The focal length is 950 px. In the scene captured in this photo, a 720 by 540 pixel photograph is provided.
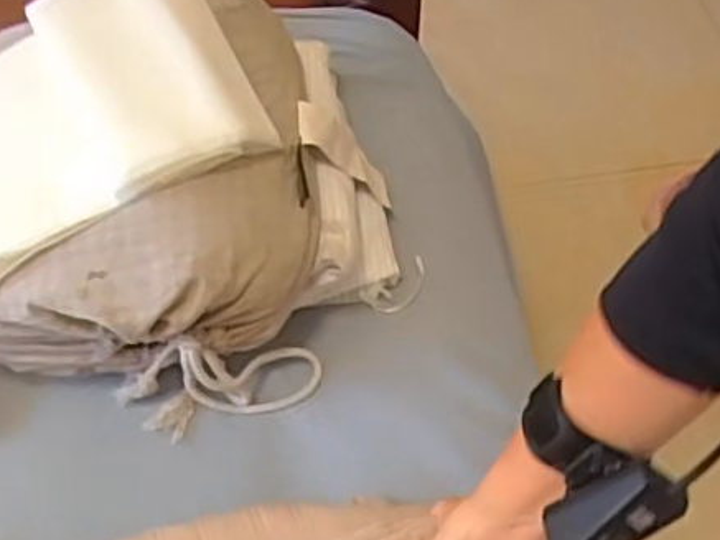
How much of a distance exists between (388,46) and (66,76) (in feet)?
1.233

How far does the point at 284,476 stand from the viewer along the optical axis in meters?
0.785

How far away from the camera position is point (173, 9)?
2.632ft

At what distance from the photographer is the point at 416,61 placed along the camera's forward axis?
1.040 metres

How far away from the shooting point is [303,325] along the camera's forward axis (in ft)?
2.755

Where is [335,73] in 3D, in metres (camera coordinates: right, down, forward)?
(-0.026, -0.209, 0.992)

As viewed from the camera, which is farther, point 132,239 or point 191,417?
point 191,417

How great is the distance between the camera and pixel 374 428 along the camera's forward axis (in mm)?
795

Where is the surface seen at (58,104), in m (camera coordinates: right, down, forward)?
(-0.262, -0.145, 0.827)

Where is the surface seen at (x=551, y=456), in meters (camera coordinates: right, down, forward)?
(0.098, 0.095, 0.498)

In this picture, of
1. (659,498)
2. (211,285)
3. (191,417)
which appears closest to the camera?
(659,498)

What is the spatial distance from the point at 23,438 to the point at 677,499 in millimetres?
544

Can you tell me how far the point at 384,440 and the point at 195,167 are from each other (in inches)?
10.54

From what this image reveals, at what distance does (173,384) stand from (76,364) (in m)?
0.079

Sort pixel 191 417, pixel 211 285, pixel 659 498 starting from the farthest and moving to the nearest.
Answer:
pixel 191 417 → pixel 211 285 → pixel 659 498

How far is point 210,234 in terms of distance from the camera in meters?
0.733

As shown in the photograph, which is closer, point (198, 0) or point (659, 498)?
point (659, 498)

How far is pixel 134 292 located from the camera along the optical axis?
2.354 feet

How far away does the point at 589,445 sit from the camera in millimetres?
485

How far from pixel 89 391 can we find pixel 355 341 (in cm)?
22.3

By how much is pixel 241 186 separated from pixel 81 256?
13.2 centimetres

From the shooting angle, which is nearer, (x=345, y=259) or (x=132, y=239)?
(x=132, y=239)

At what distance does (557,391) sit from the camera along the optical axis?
504 mm
